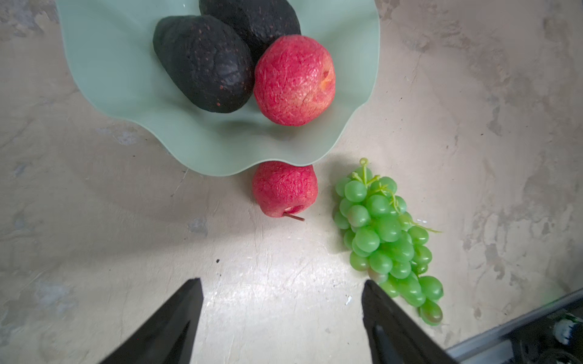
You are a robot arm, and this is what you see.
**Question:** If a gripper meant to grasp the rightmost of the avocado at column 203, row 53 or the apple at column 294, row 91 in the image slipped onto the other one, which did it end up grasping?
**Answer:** The avocado.

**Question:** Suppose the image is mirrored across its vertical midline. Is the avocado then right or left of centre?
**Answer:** Right.

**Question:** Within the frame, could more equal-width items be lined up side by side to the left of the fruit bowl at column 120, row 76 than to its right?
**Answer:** No.

